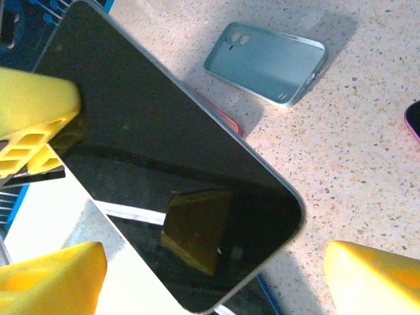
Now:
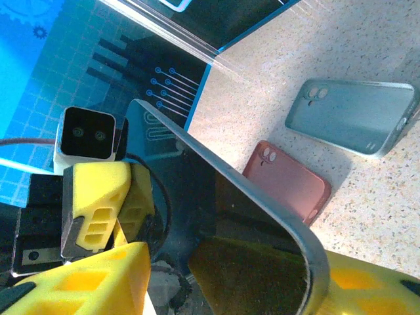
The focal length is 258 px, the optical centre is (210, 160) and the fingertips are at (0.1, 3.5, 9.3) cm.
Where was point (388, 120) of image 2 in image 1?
[300, 74]
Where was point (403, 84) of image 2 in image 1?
[316, 42]
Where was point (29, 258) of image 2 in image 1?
out of view
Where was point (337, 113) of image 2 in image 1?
[256, 62]
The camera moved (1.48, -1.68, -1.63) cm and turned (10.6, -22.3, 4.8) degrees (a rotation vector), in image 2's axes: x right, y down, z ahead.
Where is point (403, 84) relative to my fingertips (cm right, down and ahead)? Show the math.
Same point in image 1: (316, 42)
Lens distortion: small
With the camera's turn undone = (316, 42) rotated by (-10.6, 22.3, -4.8) degrees = (436, 59)
Shift in x = 436 - 403 = 33 px
Pixels from centre = 436 - 210 = 226 px
Depth = (focal length · move right - pixels from centre · move ahead) / shift = (258 · 1.48 - 226 · (-1.63)) / 33 = (381.84 - (-368.38)) / 33 = 750.22 / 33 = 22.7 cm
Right of the camera ≈ 17.2 cm
Down from the camera ≈ -6.8 cm
From the fingertips = (right, down, depth) - fingertips = (17.2, -6.8, 22.7) - (0.1, 3.5, 9.3) = (17.1, -10.3, 13.4) cm
Between the fingers? no
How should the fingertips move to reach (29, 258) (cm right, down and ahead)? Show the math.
Same point in image 1: out of view, so can't triangulate
Estimated depth ≈ 17.1 cm
Right of the camera ≈ -12.2 cm
Down from the camera ≈ 6.6 cm
From the fingertips = (right, down, depth) - fingertips = (-12.2, 6.6, 17.1) - (0.1, 3.5, 9.3) = (-12.3, 3.1, 7.8) cm
Between the fingers? no
